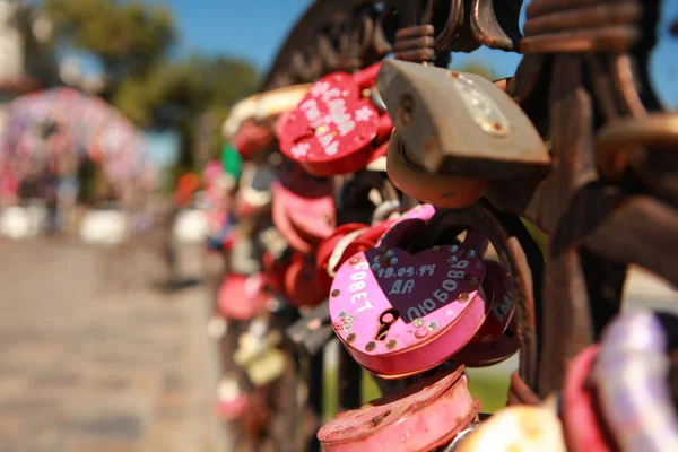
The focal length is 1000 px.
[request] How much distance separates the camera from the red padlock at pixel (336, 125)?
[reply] roughly 21.3 inches
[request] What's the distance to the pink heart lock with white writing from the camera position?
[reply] roughly 16.9 inches
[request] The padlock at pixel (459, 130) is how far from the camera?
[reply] roughly 13.9 inches
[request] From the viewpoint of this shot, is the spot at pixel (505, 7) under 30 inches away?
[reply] yes
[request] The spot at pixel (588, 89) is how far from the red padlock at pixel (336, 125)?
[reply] roughly 8.0 inches
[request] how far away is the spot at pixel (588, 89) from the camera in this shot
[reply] roughly 14.1 inches
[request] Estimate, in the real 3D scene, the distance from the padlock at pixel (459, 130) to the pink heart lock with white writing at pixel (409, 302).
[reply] roughly 4.1 inches
